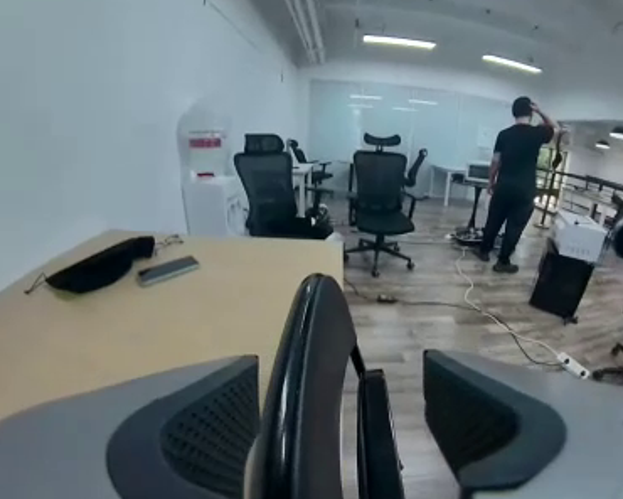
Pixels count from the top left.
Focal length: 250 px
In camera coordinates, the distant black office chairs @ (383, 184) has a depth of 92.8 in.
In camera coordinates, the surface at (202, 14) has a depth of 53.3 in.
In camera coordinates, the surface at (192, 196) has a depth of 62.3 in.
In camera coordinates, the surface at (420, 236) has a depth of 119.8 in.
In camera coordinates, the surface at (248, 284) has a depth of 25.4 in.
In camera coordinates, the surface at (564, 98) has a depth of 129.4 in.
